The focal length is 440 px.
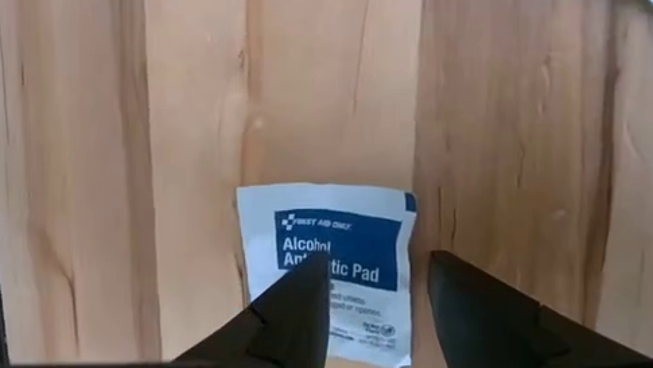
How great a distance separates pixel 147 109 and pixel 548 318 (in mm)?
122

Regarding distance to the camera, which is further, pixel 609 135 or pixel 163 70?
pixel 163 70

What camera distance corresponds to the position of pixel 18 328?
0.181 m

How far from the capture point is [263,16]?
4.56 inches

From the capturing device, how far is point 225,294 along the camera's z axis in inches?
5.25

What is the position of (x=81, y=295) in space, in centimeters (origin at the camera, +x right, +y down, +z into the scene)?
(-8.9, 4.1, 16.2)

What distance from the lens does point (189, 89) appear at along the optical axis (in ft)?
0.424

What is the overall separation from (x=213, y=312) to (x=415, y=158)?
3.13 inches

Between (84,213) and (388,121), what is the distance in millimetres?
114

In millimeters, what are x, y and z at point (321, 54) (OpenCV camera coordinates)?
(-1, -32, 111)

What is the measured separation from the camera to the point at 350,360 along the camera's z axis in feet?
0.389

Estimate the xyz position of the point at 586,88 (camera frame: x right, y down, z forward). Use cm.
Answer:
(5.3, -2.0, 8.7)

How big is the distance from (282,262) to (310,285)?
1.58 inches

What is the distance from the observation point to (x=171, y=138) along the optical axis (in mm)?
134

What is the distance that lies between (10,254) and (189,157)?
102mm

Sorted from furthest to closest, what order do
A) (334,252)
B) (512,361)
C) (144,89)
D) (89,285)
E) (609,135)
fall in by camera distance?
(89,285) → (144,89) → (334,252) → (609,135) → (512,361)

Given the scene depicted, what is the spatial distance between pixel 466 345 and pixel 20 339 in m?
0.184

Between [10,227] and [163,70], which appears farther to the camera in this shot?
[10,227]

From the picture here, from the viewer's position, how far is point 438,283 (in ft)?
0.315

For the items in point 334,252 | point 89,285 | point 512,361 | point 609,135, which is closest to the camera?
point 512,361

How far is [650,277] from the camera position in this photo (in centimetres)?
8.6

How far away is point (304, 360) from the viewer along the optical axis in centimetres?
7.2

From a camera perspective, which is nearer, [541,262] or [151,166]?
[541,262]
